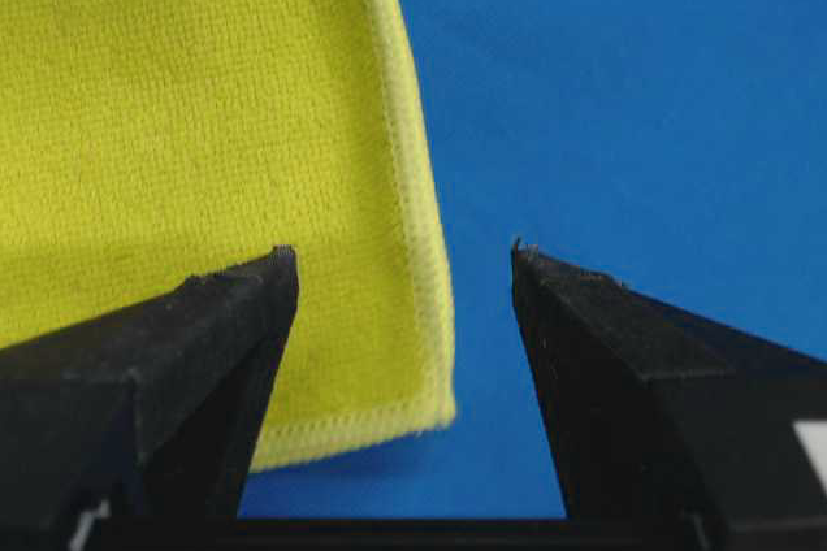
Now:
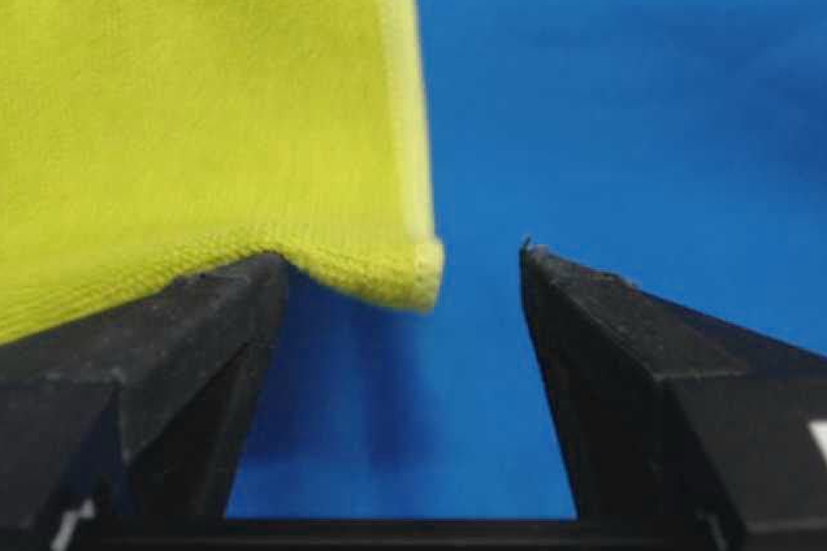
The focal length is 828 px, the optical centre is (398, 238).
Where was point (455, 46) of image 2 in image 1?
out of view
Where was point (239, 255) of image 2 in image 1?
moved
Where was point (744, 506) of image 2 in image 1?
on the gripper
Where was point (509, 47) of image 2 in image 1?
out of view
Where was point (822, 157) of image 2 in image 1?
out of view
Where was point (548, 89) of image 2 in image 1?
out of view
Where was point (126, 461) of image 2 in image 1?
on the gripper
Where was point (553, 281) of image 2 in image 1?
on the gripper
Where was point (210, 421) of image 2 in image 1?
on the gripper
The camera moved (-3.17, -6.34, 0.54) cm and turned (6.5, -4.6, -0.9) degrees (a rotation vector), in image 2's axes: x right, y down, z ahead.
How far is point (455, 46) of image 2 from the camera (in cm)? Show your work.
Match in image 1: out of view, so can't triangulate
Estimated depth ≈ 19.0 cm
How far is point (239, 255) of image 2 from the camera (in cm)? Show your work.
Match in image 1: it moved, so can't triangulate
Estimated depth ≈ 15.4 cm
